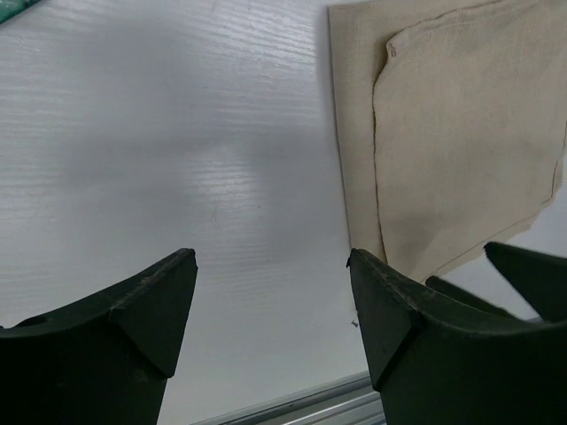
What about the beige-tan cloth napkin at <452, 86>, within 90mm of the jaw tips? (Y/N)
N
